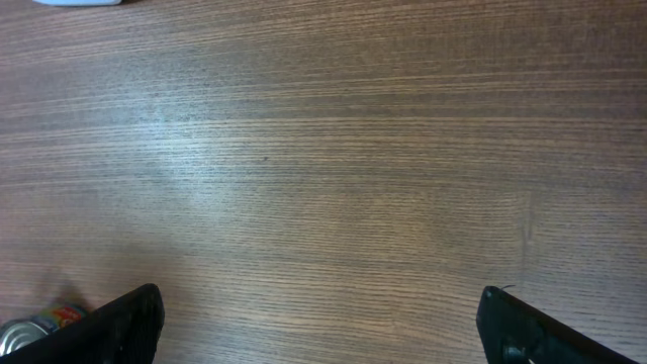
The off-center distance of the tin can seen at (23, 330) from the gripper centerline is 0.226 meters to the left.
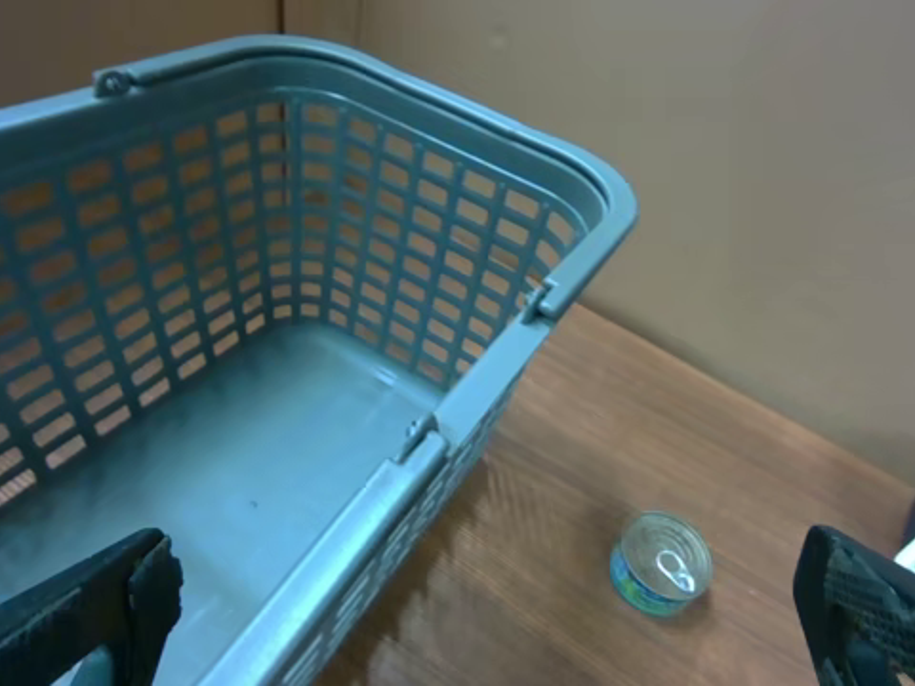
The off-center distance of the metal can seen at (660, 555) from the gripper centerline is 0.136 meters to the right.
